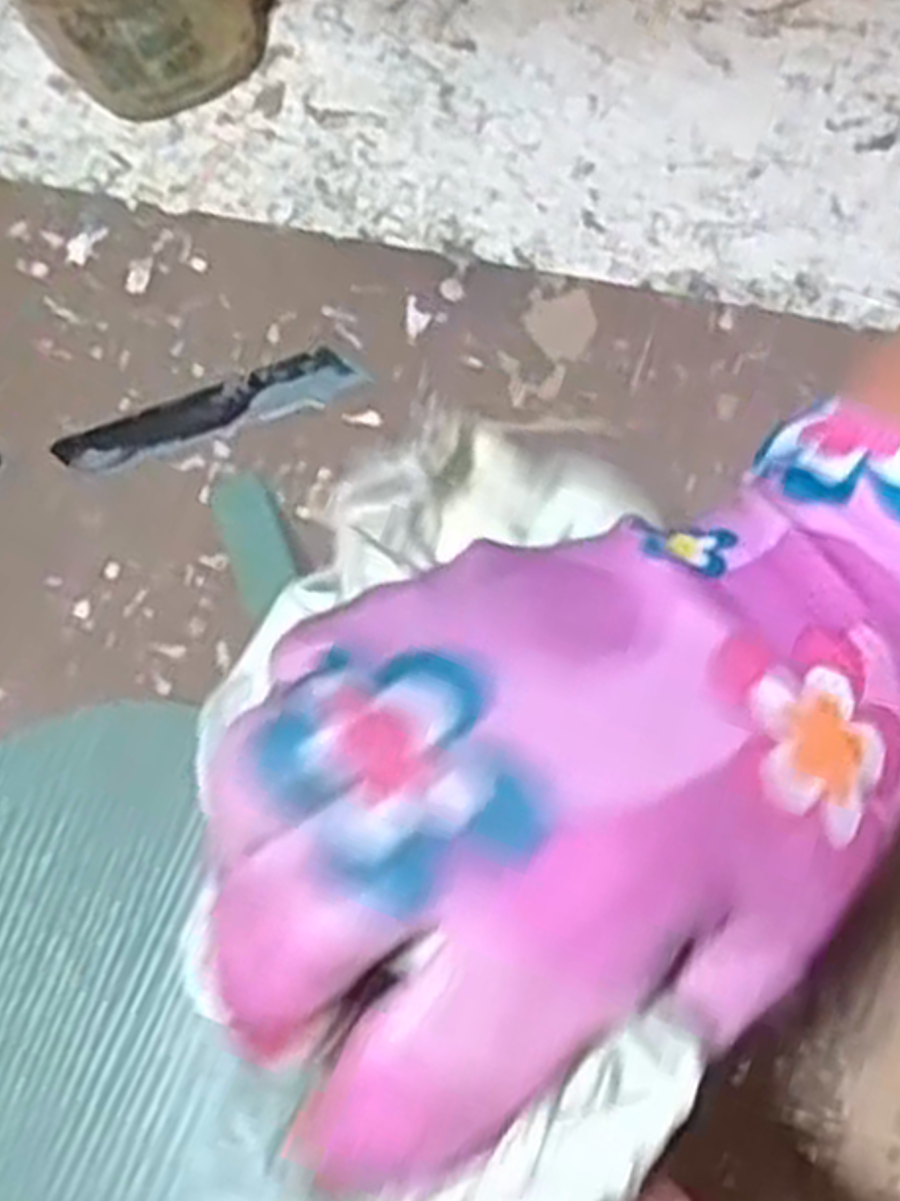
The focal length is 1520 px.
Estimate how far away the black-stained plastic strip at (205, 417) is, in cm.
48.7
